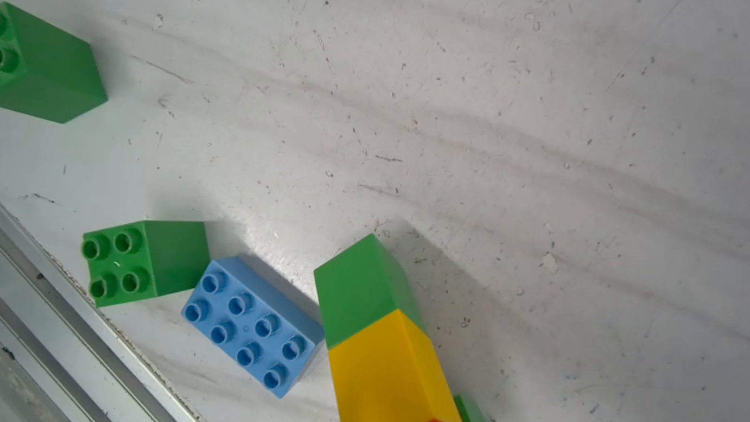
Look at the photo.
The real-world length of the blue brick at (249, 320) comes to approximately 6.2cm.
